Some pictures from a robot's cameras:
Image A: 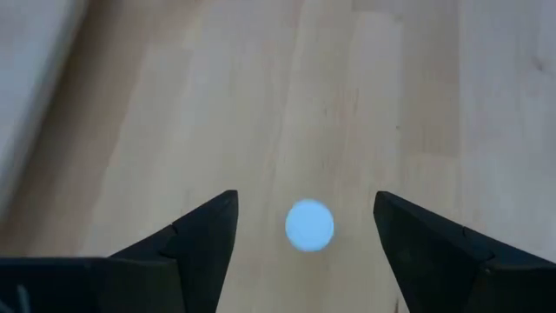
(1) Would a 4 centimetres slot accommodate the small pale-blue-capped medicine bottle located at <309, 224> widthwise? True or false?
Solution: true
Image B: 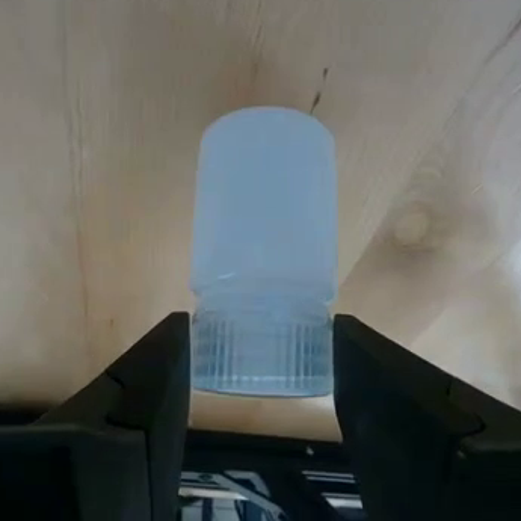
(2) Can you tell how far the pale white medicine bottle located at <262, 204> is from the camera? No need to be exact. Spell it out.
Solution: ten centimetres
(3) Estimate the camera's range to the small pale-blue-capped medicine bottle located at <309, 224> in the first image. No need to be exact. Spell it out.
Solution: fifteen centimetres
